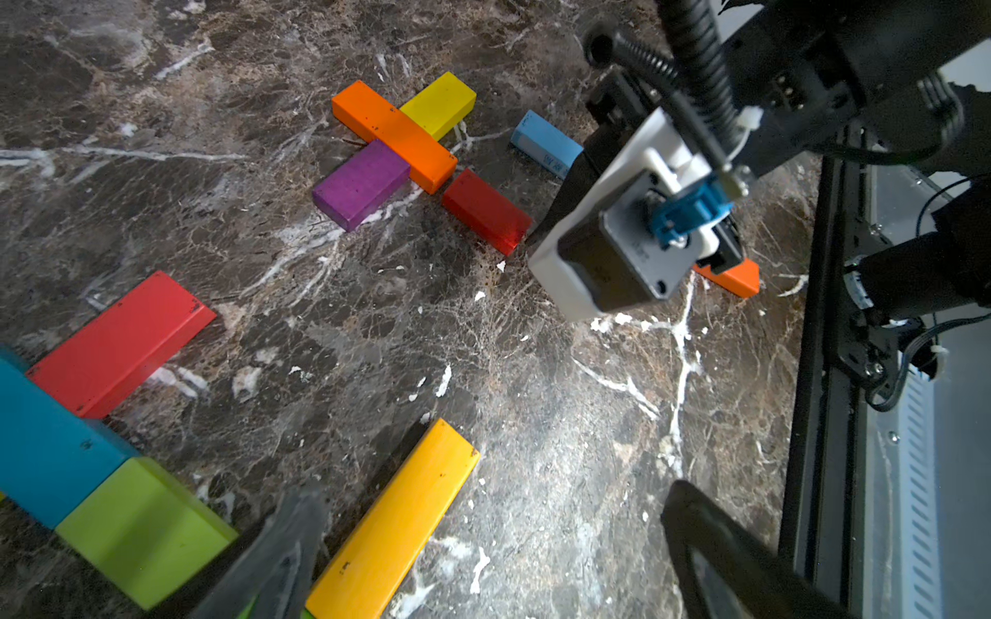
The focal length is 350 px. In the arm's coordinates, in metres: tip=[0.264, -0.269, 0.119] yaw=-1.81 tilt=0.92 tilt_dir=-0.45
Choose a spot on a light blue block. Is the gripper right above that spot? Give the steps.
Light blue block: pixel (545, 143)
Where the gripper would land: (438, 482)
Gap right in the picture ≈ 0.074 m
Gap up in the picture ≈ 0.230 m
Picture right, in the arm's axes = (cos(yaw), sin(yaw)) = (cos(-1.81), sin(-1.81)) = (-0.237, -0.972)
Picture up, in the arm's axes = (-sin(yaw), cos(yaw)) = (0.972, -0.237)
Move = gap right × picture right + gap up × picture up = 0.074 × (-0.237, -0.972) + 0.230 × (0.972, -0.237) = (0.206, -0.126) m
Goal = tip + move = (0.264, -0.269) + (0.206, -0.126) = (0.470, -0.395) m
Distance to move = √(0.206² + (-0.126)²) = 0.241 m
Lined up (within 0.02 m)? 0.241 ≥ 0.02, so no
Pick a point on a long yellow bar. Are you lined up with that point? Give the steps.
Long yellow bar: pixel (390, 519)
Where the gripper would land: (438, 482)
Gap right in the picture ≈ -0.021 m
Gap up in the picture ≈ -0.014 m
Picture right, in the arm's axes = (cos(yaw), sin(yaw)) = (cos(-1.81), sin(-1.81)) = (-0.237, -0.972)
Picture up, in the arm's axes = (-sin(yaw), cos(yaw)) = (0.972, -0.237)
Move = gap right × picture right + gap up × picture up = -0.021 × (-0.237, -0.972) + (-0.014) × (0.972, -0.237) = (-0.009, 0.024) m
Goal = tip + move = (0.264, -0.269) + (-0.009, 0.024) = (0.255, -0.245) m
Distance to move = √((-0.009)² + 0.024²) = 0.026 m
Lined up (within 0.02 m)? 0.026 ≥ 0.02, so no
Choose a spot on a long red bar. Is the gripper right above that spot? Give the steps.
Long red bar: pixel (120, 344)
Where the gripper would land: (438, 482)
Gap right in the picture ≈ -0.148 m
Gap up in the picture ≈ 0.053 m
Picture right, in the arm's axes = (cos(yaw), sin(yaw)) = (cos(-1.81), sin(-1.81)) = (-0.237, -0.972)
Picture up, in the arm's axes = (-sin(yaw), cos(yaw)) = (0.972, -0.237)
Move = gap right × picture right + gap up × picture up = -0.148 × (-0.237, -0.972) + 0.053 × (0.972, -0.237) = (0.087, 0.131) m
Goal = tip + move = (0.264, -0.269) + (0.087, 0.131) = (0.351, -0.138) m
Distance to move = √(0.087² + 0.131²) = 0.157 m
Lined up (within 0.02 m)? 0.157 ≥ 0.02, so no
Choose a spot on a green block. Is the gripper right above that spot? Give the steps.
Green block: pixel (143, 527)
Where the gripper would land: (438, 482)
Gap right in the picture ≈ -0.118 m
Gap up in the picture ≈ -0.014 m
Picture right, in the arm's axes = (cos(yaw), sin(yaw)) = (cos(-1.81), sin(-1.81)) = (-0.237, -0.972)
Picture up, in the arm's axes = (-sin(yaw), cos(yaw)) = (0.972, -0.237)
Move = gap right × picture right + gap up × picture up = -0.118 × (-0.237, -0.972) + (-0.014) × (0.972, -0.237) = (0.014, 0.118) m
Goal = tip + move = (0.264, -0.269) + (0.014, 0.118) = (0.278, -0.151) m
Distance to move = √(0.014² + 0.118²) = 0.119 m
Lined up (within 0.02 m)? 0.119 ≥ 0.02, so no
